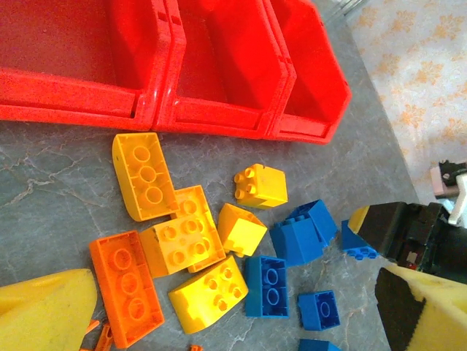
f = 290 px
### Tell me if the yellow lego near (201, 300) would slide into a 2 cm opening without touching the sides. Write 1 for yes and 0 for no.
0

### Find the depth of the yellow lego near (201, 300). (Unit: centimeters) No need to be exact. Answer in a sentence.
In this image, the depth of the yellow lego near (201, 300) is roughly 20 cm.

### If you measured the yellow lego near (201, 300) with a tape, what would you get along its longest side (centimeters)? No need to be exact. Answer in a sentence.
The object referred to as the yellow lego near (201, 300) is roughly 6 cm long.

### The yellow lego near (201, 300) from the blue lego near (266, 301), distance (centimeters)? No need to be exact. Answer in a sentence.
The segment joining the yellow lego near (201, 300) and the blue lego near (266, 301) has a length of 6 cm.

